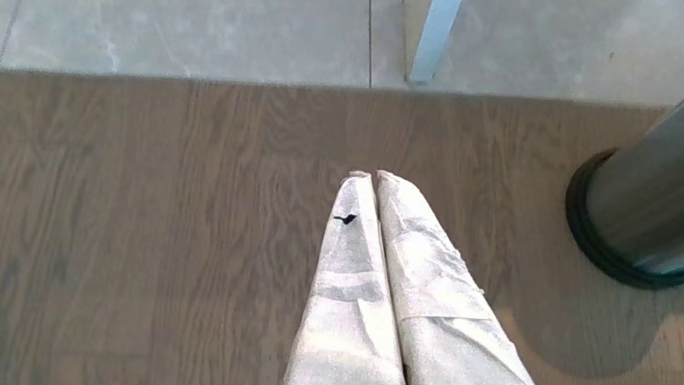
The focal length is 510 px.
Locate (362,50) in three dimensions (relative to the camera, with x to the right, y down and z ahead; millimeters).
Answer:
(33, -243, 877)

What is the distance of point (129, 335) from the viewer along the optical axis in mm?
659

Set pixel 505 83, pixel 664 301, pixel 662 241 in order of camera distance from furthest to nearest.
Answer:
pixel 505 83
pixel 664 301
pixel 662 241

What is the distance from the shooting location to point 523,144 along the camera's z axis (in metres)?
0.828

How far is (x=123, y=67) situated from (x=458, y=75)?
557 mm

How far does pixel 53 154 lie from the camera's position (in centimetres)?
75.3

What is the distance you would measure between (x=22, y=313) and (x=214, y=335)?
25.8 cm

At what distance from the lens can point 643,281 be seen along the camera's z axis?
0.732 meters

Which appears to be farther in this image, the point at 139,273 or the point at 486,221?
the point at 486,221

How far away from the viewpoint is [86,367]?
2.093 ft

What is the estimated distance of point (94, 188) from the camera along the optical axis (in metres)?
0.737

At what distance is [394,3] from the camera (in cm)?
92.6

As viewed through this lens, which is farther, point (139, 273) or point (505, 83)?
point (505, 83)

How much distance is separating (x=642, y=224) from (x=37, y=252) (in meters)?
0.817

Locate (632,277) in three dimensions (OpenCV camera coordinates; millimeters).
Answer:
(419, 123, 734)

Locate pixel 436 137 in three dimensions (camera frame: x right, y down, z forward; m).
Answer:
(0.150, -0.087, 0.819)

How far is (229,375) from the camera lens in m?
0.650

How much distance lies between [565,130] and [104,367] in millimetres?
779

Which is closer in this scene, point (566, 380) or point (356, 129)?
point (566, 380)

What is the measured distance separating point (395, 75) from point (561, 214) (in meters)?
0.347

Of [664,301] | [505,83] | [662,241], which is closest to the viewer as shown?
[662,241]

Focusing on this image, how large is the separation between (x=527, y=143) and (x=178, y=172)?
55.3 cm

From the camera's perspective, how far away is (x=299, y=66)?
33.61 inches
